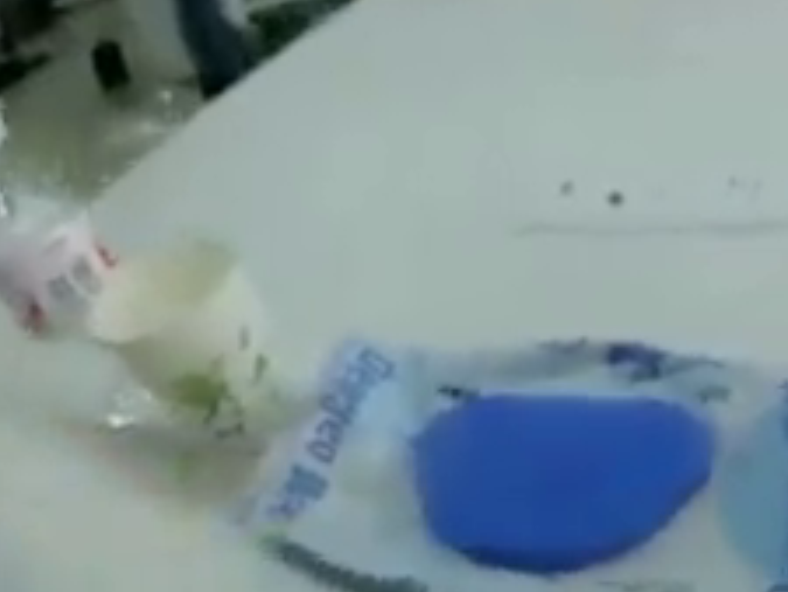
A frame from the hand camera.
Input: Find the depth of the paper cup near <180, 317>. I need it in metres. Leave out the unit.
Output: 0.281
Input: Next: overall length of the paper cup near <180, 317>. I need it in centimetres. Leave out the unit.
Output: 9.7
